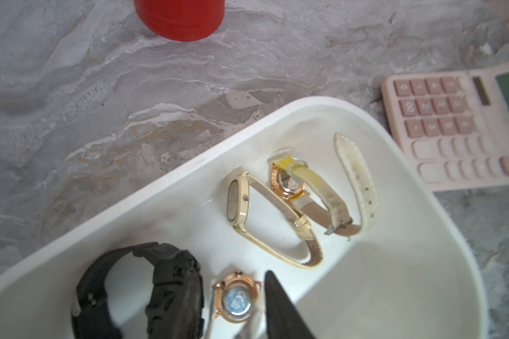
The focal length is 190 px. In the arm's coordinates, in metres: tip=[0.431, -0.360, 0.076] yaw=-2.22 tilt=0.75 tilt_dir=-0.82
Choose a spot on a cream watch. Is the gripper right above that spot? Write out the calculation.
Cream watch: at (238, 202)
Where the gripper would land: (221, 263)
Error right in the picture ~ 0.008 m
Error up in the picture ~ 0.039 m
Picture right, in the arm's axes = (cos(yaw), sin(yaw)) = (cos(-2.22), sin(-2.22)) = (-0.605, -0.797)
Picture up, in the arm's axes = (-sin(yaw), cos(yaw)) = (0.797, -0.605)
Move = error right * picture right + error up * picture up = 0.008 * (-0.605, -0.797) + 0.039 * (0.797, -0.605) = (0.026, -0.030) m
Goal = tip + move = (0.431, -0.360) + (0.026, -0.030) = (0.457, -0.390) m
Distance to move = sqrt(0.026**2 + (-0.030)**2) = 0.040 m
Lined up (within 0.02 m)? 0.040 >= 0.02, so no
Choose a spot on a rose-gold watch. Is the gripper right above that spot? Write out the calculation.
Rose-gold watch: at (236, 302)
Where the gripper would land: (221, 263)
Error right in the picture ~ 0.011 m
Error up in the picture ~ -0.024 m
Picture right, in the arm's axes = (cos(yaw), sin(yaw)) = (cos(-2.22), sin(-2.22)) = (-0.605, -0.797)
Picture up, in the arm's axes = (-sin(yaw), cos(yaw)) = (0.797, -0.605)
Move = error right * picture right + error up * picture up = 0.011 * (-0.605, -0.797) + (-0.024) * (0.797, -0.605) = (-0.026, 0.006) m
Goal = tip + move = (0.431, -0.360) + (-0.026, 0.006) = (0.405, -0.354) m
Distance to move = sqrt((-0.026)**2 + 0.006**2) = 0.027 m
Lined up (within 0.02 m)? 0.027 >= 0.02, so no
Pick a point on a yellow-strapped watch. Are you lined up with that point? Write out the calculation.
Yellow-strapped watch: at (288, 184)
Where the gripper would land: (221, 263)
Error right in the picture ~ 0.054 m
Error up in the picture ~ 0.056 m
Picture right, in the arm's axes = (cos(yaw), sin(yaw)) = (cos(-2.22), sin(-2.22)) = (-0.605, -0.797)
Picture up, in the arm's axes = (-sin(yaw), cos(yaw)) = (0.797, -0.605)
Move = error right * picture right + error up * picture up = 0.054 * (-0.605, -0.797) + 0.056 * (0.797, -0.605) = (0.012, -0.077) m
Goal = tip + move = (0.431, -0.360) + (0.012, -0.077) = (0.443, -0.437) m
Distance to move = sqrt(0.012**2 + (-0.077)**2) = 0.078 m
Lined up (within 0.02 m)? 0.078 >= 0.02, so no
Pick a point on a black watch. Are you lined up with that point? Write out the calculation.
Black watch: at (140, 293)
Where the gripper would land: (221, 263)
Error right in the picture ~ -0.055 m
Error up in the picture ~ -0.017 m
Picture right, in the arm's axes = (cos(yaw), sin(yaw)) = (cos(-2.22), sin(-2.22)) = (-0.605, -0.797)
Picture up, in the arm's axes = (-sin(yaw), cos(yaw)) = (0.797, -0.605)
Move = error right * picture right + error up * picture up = -0.055 * (-0.605, -0.797) + (-0.017) * (0.797, -0.605) = (0.020, 0.054) m
Goal = tip + move = (0.431, -0.360) + (0.020, 0.054) = (0.451, -0.306) m
Distance to move = sqrt(0.020**2 + 0.054**2) = 0.058 m
Lined up (within 0.02 m)? 0.058 >= 0.02, so no
